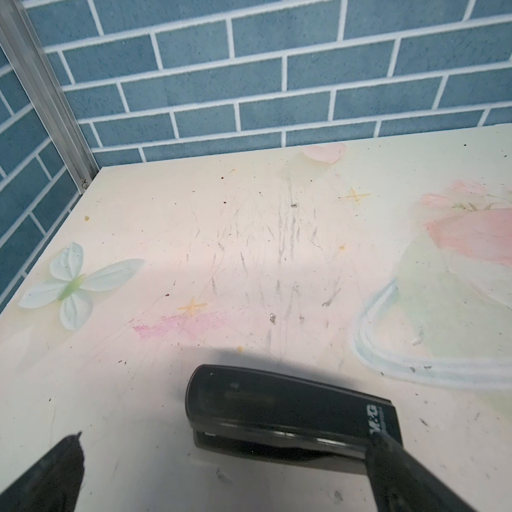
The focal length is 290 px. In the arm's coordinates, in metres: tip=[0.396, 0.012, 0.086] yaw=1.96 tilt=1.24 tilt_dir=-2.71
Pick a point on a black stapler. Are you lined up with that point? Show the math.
Black stapler: pixel (259, 414)
Going straight down, the gripper lands at: (240, 487)
Offset right in the image ~ 0.013 m
Offset up in the image ~ 0.019 m
Image right, in the arm's axes = (cos(yaw), sin(yaw)) = (cos(1.96), sin(1.96)) = (-0.379, 0.925)
Image up, in the arm's axes = (-sin(yaw), cos(yaw)) = (-0.925, -0.379)
Move = offset right * image right + offset up * image up = 0.013 * (-0.379, 0.925) + 0.019 * (-0.925, -0.379) = (-0.023, 0.005) m
Target = tip + move = (0.396, 0.012) + (-0.023, 0.005) = (0.373, 0.017) m
Distance to move = sqrt((-0.023)**2 + 0.005**2) = 0.024 m
Lined up (within 0.02 m)? 0.024 >= 0.02, so no
